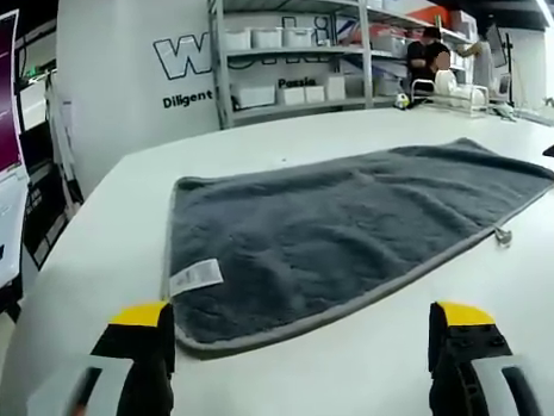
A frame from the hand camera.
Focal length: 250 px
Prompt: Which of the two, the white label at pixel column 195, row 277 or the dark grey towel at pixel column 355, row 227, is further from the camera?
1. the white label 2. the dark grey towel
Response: 2

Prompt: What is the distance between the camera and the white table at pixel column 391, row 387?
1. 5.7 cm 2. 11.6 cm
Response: 2

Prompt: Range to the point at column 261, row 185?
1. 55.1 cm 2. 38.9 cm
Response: 2

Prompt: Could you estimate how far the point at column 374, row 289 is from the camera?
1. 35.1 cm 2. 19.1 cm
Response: 2

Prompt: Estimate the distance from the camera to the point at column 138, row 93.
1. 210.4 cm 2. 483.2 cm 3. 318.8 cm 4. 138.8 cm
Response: 1

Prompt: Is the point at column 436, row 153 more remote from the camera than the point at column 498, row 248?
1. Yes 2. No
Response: 1

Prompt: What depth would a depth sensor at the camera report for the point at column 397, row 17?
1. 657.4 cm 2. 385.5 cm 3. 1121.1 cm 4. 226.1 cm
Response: 4

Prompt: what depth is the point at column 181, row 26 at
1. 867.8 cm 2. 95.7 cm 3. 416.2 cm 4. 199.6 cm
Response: 4

